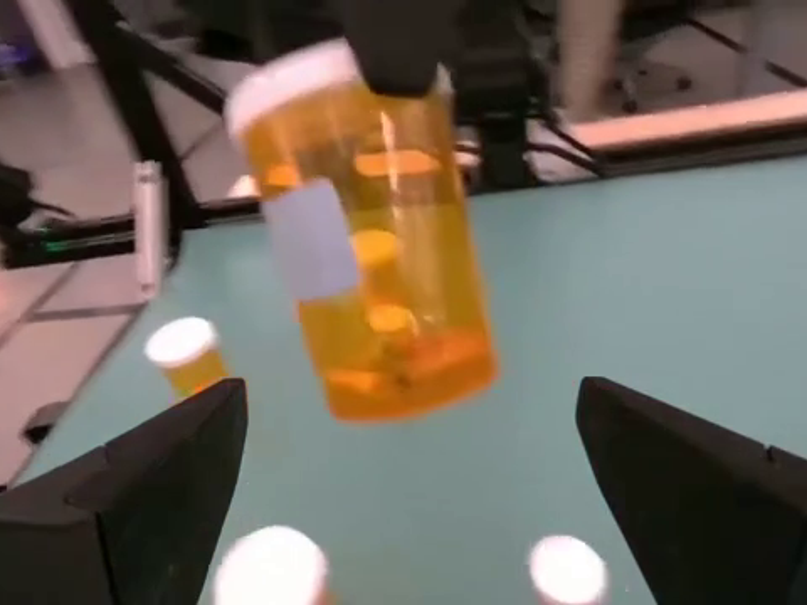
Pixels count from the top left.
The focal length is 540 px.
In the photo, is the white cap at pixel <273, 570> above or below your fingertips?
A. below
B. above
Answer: A. below
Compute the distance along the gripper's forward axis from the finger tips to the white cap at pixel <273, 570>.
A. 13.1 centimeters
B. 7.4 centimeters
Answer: B. 7.4 centimeters
